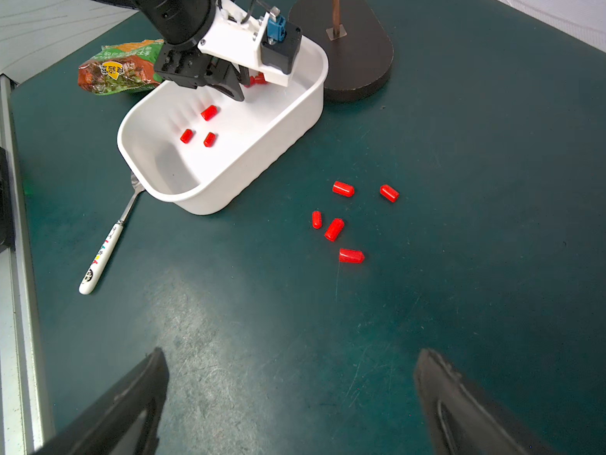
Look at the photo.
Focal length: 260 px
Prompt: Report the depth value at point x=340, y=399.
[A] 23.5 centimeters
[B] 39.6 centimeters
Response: [A] 23.5 centimeters

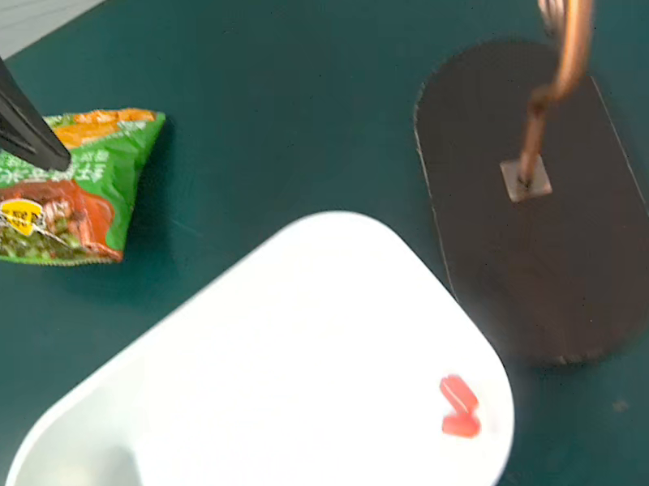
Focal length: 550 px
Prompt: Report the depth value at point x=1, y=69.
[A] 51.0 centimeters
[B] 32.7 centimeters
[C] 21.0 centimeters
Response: [C] 21.0 centimeters

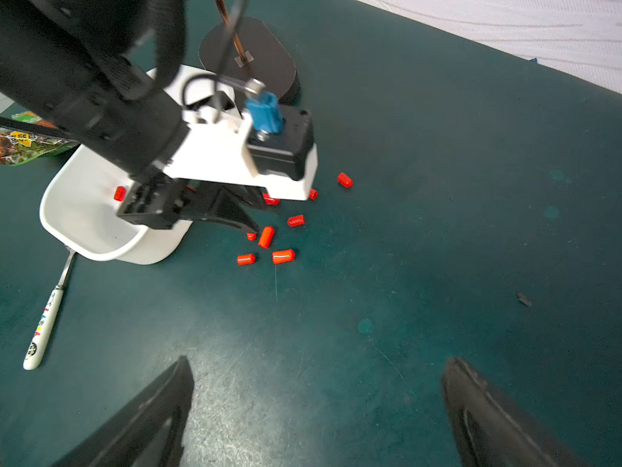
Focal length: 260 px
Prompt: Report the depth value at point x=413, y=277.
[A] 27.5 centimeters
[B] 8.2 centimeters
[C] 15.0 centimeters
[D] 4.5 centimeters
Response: [A] 27.5 centimeters

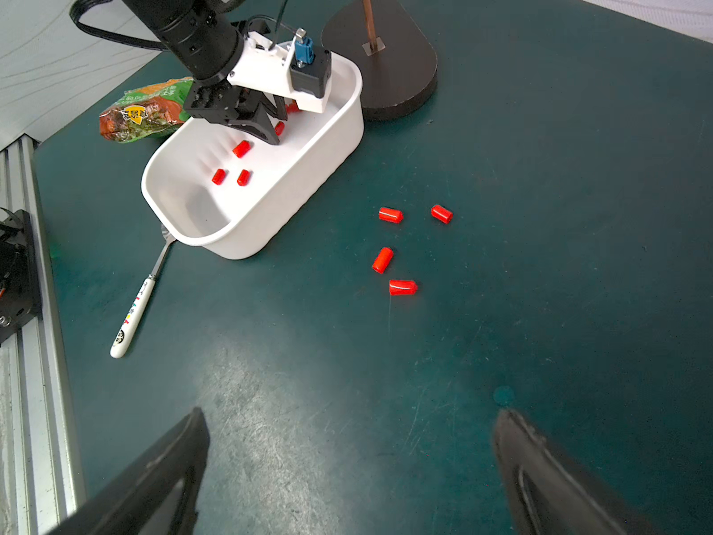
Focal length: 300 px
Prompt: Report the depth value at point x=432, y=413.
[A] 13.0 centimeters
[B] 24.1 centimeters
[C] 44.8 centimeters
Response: [B] 24.1 centimeters

